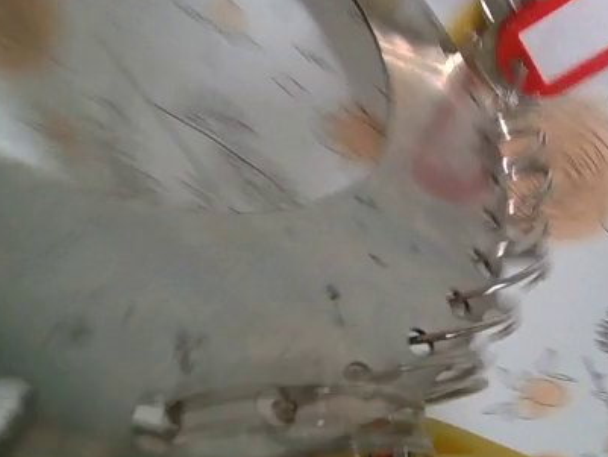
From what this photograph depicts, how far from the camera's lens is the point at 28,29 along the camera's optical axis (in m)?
0.19

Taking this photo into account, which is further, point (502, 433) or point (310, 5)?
point (502, 433)

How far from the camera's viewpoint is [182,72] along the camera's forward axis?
176 millimetres

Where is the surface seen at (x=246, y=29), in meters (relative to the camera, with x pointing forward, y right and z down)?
(0.162, -0.015, -0.054)

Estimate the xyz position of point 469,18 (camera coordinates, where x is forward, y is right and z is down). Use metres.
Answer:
(0.139, 0.040, -0.051)

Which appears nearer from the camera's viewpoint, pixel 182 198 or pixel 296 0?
pixel 296 0

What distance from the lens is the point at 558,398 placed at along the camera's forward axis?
18.4 cm

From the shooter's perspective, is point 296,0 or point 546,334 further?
point 546,334

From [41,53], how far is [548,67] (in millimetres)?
150

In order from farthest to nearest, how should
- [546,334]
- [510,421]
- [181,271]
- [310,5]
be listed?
[181,271], [510,421], [546,334], [310,5]

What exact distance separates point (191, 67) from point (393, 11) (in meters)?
0.06

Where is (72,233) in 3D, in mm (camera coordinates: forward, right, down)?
(230, -85, 2)

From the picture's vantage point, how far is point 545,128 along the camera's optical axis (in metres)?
0.14

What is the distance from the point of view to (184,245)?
21.2cm

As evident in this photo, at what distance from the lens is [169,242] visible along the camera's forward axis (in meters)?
0.21

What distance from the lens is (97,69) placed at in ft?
0.61

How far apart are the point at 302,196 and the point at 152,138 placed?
0.168 ft

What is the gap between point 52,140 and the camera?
207 millimetres

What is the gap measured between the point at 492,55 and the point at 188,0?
83 millimetres

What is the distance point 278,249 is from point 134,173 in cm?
5.3

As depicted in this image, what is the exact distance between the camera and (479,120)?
0.15 meters

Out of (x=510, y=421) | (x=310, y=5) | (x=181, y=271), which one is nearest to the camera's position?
(x=310, y=5)
